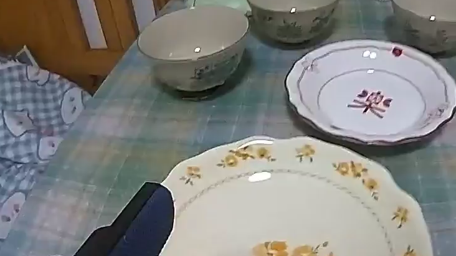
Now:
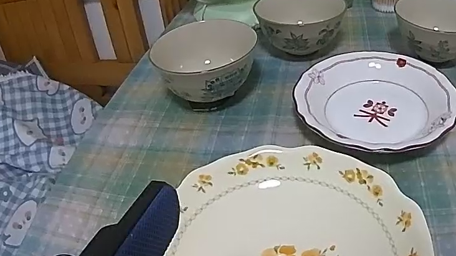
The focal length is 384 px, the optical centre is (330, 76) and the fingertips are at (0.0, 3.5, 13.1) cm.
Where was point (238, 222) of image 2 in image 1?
[227, 216]
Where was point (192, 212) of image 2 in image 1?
[179, 205]
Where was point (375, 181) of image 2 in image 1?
[370, 174]
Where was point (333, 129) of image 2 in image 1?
[327, 120]
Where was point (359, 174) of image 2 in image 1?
[353, 167]
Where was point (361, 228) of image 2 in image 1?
[356, 223]
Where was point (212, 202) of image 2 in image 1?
[200, 195]
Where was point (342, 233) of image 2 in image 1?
[336, 229]
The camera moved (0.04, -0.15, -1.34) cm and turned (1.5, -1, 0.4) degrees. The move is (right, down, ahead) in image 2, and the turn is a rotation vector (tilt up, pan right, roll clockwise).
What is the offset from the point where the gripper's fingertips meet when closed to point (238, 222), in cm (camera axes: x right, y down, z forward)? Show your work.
In image 1: (227, 216)
Lens distortion: too large to triangulate
Estimated depth ≈ 29.1 cm
Right of the camera ≈ -7.5 cm
Down from the camera ≈ 11.9 cm
From the fingertips = (right, down, depth) - fingertips = (-7.5, 11.9, 29.1) - (0.0, 3.5, 13.1) = (-7.5, 8.4, 16.0) cm
Would the fingertips close on that exact spot? no
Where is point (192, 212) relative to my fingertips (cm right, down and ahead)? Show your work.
In image 1: (179, 205)
Lens distortion: too large to triangulate
Estimated depth ≈ 28.5 cm
Right of the camera ≈ -11.3 cm
Down from the camera ≈ 11.1 cm
From the fingertips = (right, down, depth) - fingertips = (-11.3, 11.1, 28.5) - (0.0, 3.5, 13.1) = (-11.3, 7.6, 15.4) cm
Would the fingertips close on that exact spot? no
